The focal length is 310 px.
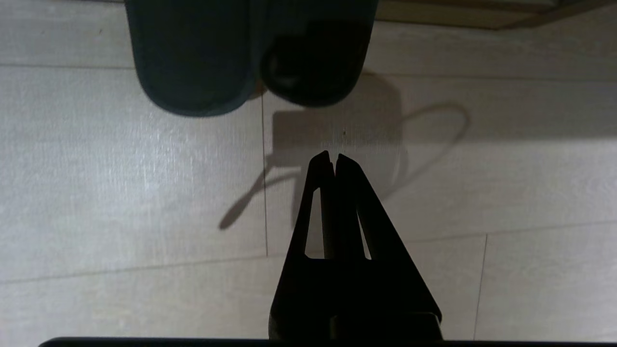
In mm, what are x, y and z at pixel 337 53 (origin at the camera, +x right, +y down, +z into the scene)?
(19, -84, 214)

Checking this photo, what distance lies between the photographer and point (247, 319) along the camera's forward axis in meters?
0.35

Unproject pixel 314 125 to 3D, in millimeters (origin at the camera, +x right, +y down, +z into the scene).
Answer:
(4, -51, 317)

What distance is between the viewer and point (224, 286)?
0.33 metres

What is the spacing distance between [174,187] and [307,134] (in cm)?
14.0

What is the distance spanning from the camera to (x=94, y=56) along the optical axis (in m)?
0.26

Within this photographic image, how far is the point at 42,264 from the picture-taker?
0.940 ft

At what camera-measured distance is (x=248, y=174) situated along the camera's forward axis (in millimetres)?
312

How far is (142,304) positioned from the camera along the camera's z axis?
1.035ft

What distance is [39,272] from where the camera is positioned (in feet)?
0.94

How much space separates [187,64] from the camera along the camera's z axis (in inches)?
7.87

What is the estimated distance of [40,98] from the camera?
0.26 meters

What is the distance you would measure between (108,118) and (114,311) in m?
0.19

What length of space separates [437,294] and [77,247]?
1.345 ft

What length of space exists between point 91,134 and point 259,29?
0.18 meters

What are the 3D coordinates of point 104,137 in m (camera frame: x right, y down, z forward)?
(-0.185, -0.034, 0.276)

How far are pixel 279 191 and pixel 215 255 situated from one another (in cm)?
9.5

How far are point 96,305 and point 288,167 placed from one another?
0.23 metres
